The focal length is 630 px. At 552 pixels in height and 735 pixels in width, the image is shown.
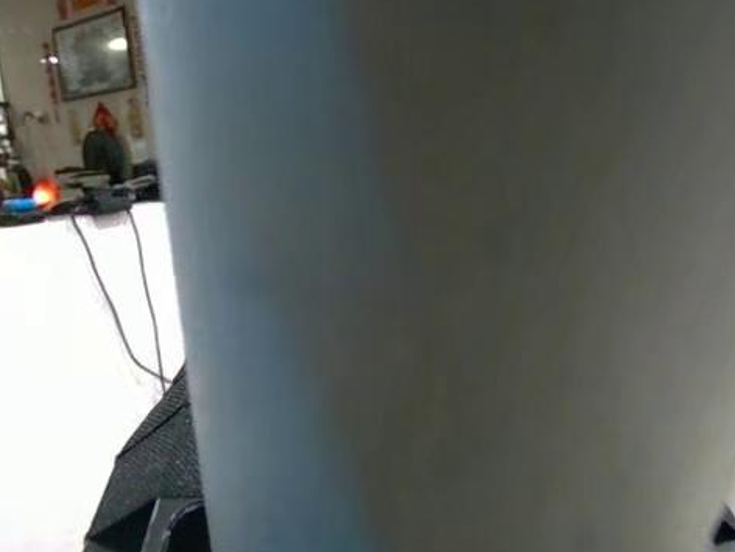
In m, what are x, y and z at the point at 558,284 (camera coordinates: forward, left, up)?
(0.050, -0.015, -0.001)

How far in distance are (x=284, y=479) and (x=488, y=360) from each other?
0.072 feet

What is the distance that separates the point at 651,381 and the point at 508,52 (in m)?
0.029

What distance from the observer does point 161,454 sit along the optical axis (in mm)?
78

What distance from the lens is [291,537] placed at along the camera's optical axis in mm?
59

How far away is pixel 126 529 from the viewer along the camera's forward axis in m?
0.069

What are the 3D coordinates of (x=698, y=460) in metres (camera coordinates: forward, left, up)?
(0.059, -0.030, -0.016)

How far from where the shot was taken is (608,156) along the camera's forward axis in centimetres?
5.0

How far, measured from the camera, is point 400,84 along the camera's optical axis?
0.047 meters

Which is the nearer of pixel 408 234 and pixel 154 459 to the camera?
pixel 408 234

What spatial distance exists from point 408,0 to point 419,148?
0.43 inches

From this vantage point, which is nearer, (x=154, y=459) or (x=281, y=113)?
(x=281, y=113)

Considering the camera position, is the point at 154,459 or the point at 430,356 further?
the point at 154,459

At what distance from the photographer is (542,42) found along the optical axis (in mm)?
48

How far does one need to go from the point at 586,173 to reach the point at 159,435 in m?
0.064

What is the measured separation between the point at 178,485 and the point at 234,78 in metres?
0.048

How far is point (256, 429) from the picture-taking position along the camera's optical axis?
0.191 feet

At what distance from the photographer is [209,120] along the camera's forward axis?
49 mm

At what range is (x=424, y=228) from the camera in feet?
0.163

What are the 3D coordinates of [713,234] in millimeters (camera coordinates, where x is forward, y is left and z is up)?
(52, -27, 3)
